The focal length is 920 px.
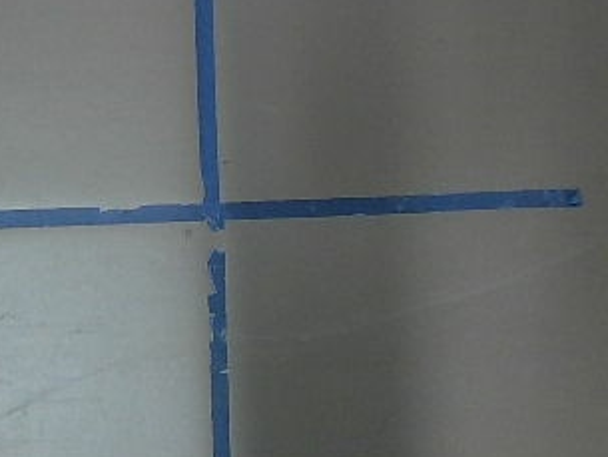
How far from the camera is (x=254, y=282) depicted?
20.51 inches

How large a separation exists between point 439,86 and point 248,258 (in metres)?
0.14

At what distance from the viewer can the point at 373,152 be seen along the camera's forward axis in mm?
522

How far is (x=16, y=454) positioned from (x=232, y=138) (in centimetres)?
21.8

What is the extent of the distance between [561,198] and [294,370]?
177 millimetres

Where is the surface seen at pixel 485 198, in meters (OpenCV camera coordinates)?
(0.100, -0.017, 0.533)

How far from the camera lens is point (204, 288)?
1.698ft

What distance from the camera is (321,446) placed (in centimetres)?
53.6

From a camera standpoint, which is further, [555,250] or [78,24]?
[555,250]

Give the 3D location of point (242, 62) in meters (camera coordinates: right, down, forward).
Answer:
(-0.034, -0.091, 0.507)

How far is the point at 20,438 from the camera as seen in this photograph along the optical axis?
1.680 ft

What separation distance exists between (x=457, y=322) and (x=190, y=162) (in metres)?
0.18

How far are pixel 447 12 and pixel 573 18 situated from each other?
0.07m

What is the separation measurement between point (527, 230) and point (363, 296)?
98mm

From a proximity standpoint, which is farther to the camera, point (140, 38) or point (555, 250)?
point (555, 250)

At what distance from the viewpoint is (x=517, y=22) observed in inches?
20.67

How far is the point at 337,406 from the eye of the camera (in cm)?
53.5

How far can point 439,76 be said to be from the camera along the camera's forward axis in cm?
52.3

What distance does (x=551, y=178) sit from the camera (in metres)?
0.54

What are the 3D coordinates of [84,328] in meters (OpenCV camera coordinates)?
(-0.123, 0.056, 0.511)
